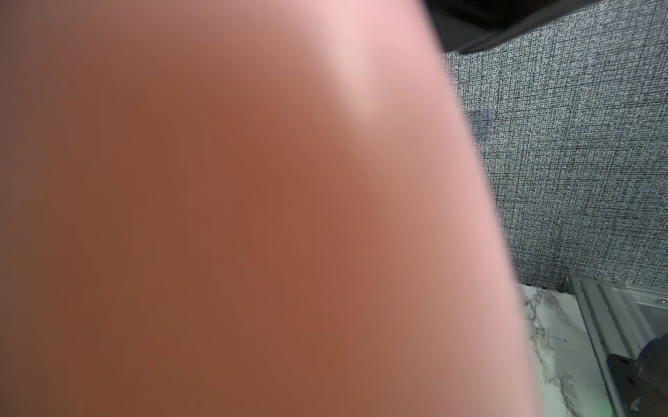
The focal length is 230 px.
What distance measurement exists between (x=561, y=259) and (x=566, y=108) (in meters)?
0.31

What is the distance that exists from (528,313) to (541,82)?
424 millimetres

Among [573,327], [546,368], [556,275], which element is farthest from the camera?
[556,275]

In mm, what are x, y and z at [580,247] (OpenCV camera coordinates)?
(520, 70, 505)

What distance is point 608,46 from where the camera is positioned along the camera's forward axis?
392mm

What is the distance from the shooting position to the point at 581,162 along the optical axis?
0.46 m

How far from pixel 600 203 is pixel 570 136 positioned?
0.466 ft

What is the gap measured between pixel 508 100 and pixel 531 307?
401mm

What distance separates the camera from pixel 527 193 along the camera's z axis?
0.52 m

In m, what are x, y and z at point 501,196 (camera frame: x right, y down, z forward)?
(0.375, -0.036, 0.548)

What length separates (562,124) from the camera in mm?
453

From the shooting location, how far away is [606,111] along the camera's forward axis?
41.9 cm

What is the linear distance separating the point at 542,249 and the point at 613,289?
13.0 centimetres

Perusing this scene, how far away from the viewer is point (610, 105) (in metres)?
0.41

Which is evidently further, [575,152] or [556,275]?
[556,275]

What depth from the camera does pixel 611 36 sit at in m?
0.39

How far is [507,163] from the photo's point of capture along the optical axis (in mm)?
519

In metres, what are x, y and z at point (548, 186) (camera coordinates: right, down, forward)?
(0.442, -0.053, 0.496)

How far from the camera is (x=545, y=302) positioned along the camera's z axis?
481 mm

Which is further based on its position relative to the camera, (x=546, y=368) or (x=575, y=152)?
(x=575, y=152)

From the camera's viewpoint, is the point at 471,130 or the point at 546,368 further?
the point at 471,130

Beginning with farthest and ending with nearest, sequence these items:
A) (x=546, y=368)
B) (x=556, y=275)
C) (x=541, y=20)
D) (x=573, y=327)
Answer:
(x=556, y=275) → (x=573, y=327) → (x=546, y=368) → (x=541, y=20)

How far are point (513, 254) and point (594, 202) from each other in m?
0.18
